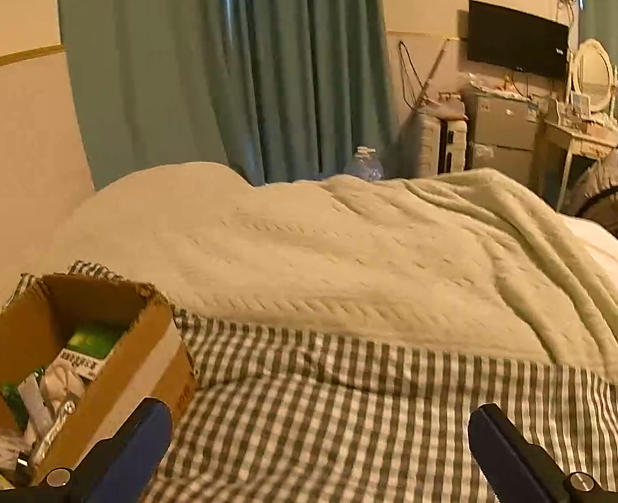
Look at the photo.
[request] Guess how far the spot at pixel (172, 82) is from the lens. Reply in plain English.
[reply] That's 138.7 centimeters.
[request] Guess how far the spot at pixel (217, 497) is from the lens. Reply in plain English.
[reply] That's 26.6 centimeters.
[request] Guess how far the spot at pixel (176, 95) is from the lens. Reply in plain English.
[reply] That's 143.2 centimeters.
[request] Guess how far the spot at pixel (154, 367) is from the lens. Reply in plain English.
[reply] That's 30.3 centimeters.
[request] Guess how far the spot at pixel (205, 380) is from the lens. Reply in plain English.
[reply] That's 40.2 centimeters.
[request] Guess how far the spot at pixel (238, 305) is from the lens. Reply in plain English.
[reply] That's 48.5 centimeters.
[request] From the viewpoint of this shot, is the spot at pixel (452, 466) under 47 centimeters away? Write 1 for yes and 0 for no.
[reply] 1
